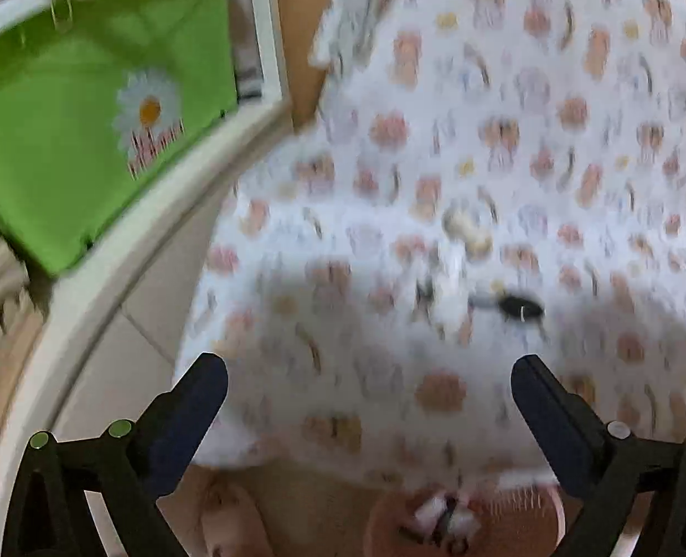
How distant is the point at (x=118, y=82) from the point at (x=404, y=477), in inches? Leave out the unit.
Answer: 16.3
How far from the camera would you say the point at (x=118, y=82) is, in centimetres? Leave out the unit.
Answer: 24.4
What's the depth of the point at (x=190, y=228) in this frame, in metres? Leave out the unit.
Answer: 0.376
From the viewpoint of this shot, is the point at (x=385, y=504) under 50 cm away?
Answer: Yes
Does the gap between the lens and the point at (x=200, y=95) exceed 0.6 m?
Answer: No
